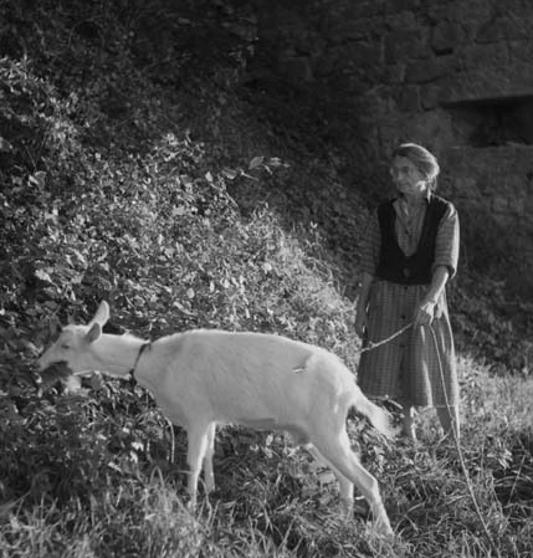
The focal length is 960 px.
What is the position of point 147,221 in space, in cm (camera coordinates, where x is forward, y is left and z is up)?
(618, 77, 37)

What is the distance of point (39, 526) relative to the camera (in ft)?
13.6

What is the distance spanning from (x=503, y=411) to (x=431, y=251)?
5.15ft

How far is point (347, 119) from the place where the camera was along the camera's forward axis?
11167mm

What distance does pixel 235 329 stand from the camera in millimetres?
5604

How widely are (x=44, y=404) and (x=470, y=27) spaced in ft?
24.0

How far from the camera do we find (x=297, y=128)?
10.9 meters

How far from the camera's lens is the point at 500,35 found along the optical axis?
1033 cm

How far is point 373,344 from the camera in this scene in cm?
557

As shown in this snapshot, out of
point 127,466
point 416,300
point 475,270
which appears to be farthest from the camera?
point 475,270

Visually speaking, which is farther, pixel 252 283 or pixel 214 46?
pixel 214 46

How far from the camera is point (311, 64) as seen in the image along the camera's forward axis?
1159 centimetres

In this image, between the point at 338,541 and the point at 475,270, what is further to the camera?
the point at 475,270

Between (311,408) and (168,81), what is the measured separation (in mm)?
5891

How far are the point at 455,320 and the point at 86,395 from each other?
4.64 metres

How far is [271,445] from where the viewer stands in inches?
206

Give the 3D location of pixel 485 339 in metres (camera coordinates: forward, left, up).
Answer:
(8.71, -1.97, -0.55)

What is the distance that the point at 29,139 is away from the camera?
6828 millimetres

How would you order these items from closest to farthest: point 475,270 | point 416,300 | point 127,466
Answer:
1. point 127,466
2. point 416,300
3. point 475,270

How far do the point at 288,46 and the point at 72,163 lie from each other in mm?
5582

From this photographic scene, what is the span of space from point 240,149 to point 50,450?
17.0ft

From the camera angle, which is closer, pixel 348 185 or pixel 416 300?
pixel 416 300

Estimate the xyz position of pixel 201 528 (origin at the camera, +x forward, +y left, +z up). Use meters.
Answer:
(4.30, 0.29, -1.13)
